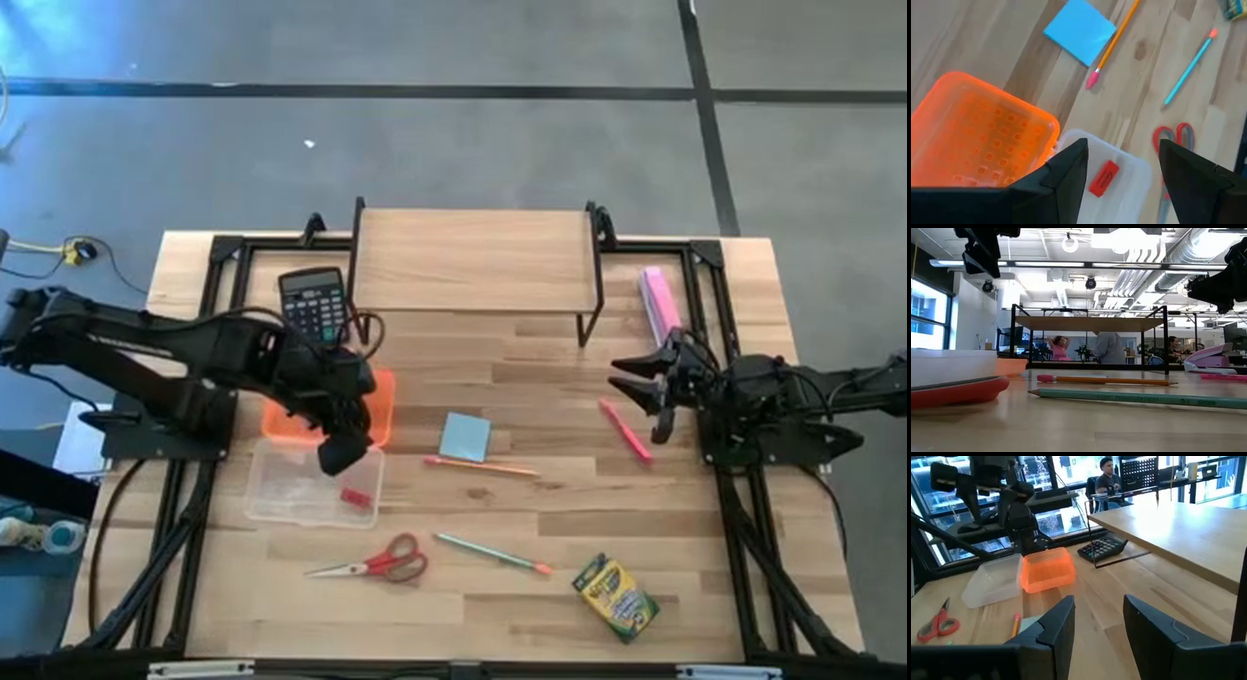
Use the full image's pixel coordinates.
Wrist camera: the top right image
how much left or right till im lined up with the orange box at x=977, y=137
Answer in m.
Roughly 0.167 m left.
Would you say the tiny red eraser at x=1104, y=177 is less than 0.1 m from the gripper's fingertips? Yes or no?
no
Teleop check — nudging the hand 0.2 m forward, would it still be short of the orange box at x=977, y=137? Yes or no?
no
